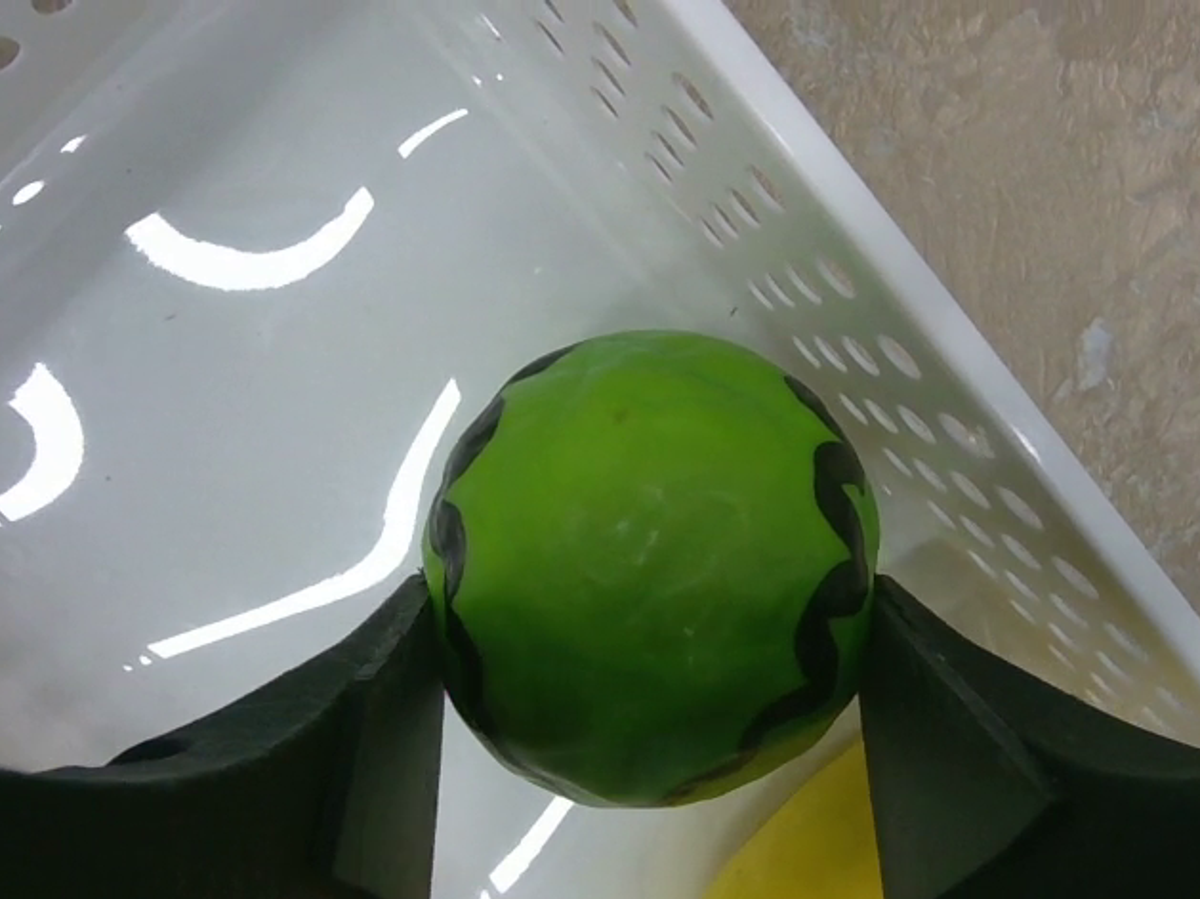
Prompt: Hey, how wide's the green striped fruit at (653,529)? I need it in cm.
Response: 6

